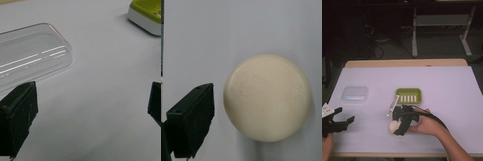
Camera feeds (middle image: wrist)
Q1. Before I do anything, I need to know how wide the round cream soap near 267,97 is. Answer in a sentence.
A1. A gripper closing on the round cream soap near 267,97 needs an opening of about 6.2 centimeters.

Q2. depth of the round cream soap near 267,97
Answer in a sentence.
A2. The round cream soap near 267,97 is at a depth of 10.0 centimeters.

